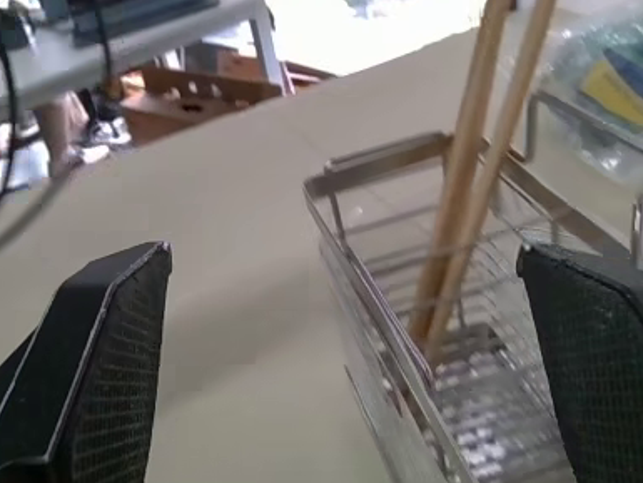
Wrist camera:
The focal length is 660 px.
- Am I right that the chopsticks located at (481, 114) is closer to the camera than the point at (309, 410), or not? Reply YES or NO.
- YES
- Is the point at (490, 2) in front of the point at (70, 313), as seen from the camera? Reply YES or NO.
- NO
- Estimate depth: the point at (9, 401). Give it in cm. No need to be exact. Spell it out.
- six centimetres
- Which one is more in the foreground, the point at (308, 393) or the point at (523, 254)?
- the point at (523, 254)
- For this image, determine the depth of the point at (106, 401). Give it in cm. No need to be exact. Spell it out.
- seven centimetres
